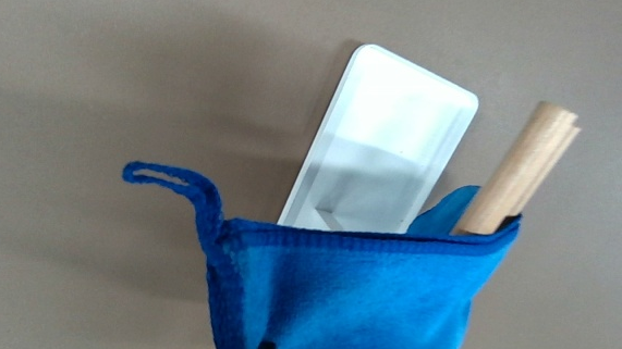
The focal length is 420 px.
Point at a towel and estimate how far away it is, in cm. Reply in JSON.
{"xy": [362, 308], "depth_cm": 16.8}
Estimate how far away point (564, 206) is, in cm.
39.3
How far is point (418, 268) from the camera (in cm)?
17.0
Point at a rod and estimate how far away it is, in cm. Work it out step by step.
Pixel: (517, 171)
Edges: (478, 232), (565, 109)
Span in pixels = √((565 - 478)² + (232 - 109)²) = 151 px
Actual span ≈ 6.2 cm
Depth = focal length · actual span / span in pixels = 420 · 6.2 / 151 = 17.2 cm
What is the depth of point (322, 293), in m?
0.157
